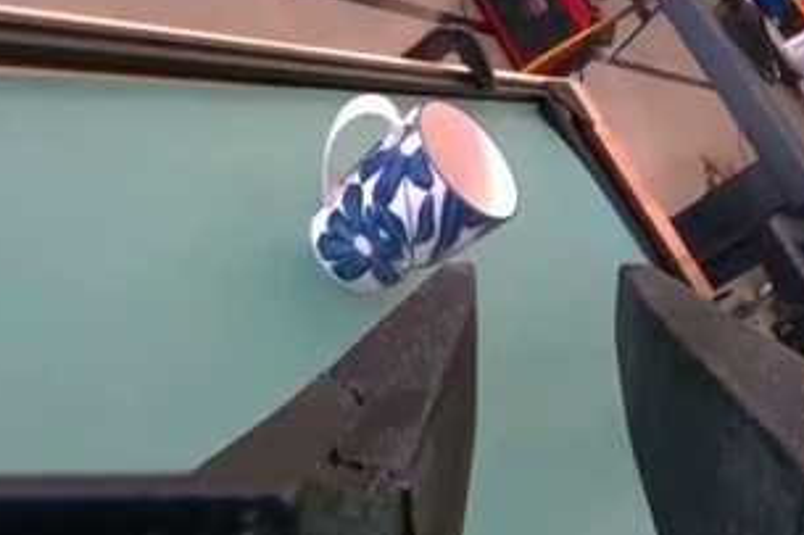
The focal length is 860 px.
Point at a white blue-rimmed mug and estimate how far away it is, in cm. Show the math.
Position in the image: (425, 193)
Edge pixels: (323, 189), (514, 206)
Apparent span = √((514 − 323)² + (206 − 189)²) = 192 px
Real span ≈ 11.4 cm
Depth = focal length × real span / apparent span = 860 × 11.4 / 192 = 51.1 cm
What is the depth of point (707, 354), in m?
0.078
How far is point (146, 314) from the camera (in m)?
0.401
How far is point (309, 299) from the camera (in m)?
0.489
